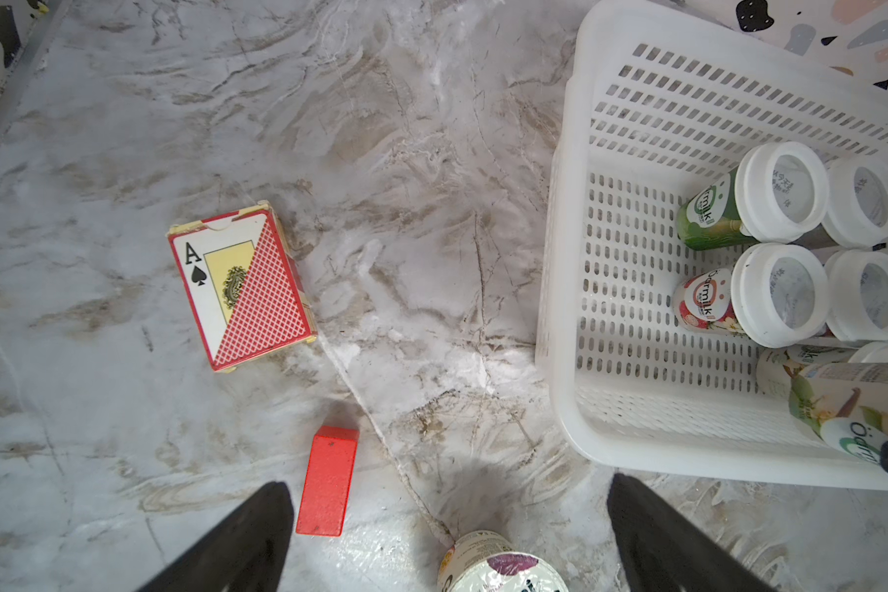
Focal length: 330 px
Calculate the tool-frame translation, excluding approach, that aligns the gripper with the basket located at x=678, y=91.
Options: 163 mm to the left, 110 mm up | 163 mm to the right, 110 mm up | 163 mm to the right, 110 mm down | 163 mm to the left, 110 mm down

163 mm to the right, 110 mm up

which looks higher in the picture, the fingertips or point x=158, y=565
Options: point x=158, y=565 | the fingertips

the fingertips

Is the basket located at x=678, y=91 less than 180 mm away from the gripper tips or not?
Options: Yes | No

No

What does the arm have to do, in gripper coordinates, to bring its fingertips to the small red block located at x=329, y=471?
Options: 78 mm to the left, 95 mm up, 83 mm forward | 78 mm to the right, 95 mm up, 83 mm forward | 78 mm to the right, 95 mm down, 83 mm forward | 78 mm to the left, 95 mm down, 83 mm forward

78 mm to the left, 95 mm down, 83 mm forward

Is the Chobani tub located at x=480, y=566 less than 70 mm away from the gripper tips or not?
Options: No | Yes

No

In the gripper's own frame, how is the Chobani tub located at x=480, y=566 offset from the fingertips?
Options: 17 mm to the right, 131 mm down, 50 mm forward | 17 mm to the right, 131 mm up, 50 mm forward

17 mm to the right, 131 mm down, 50 mm forward

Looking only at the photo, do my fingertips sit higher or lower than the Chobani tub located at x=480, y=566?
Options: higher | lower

higher

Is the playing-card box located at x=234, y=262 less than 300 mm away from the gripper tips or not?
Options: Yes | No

Yes

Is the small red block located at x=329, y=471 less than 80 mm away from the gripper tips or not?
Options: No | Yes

No

